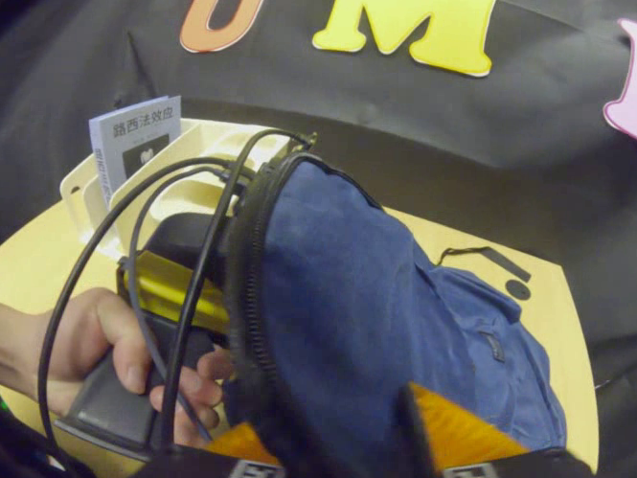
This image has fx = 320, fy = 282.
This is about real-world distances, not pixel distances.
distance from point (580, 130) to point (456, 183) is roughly 29cm
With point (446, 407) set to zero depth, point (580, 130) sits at 29cm.
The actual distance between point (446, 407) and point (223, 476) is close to 9cm.
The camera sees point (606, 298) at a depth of 48cm.
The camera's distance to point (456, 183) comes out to 59cm.
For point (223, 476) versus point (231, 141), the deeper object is point (231, 141).
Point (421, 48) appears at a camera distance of 49cm.
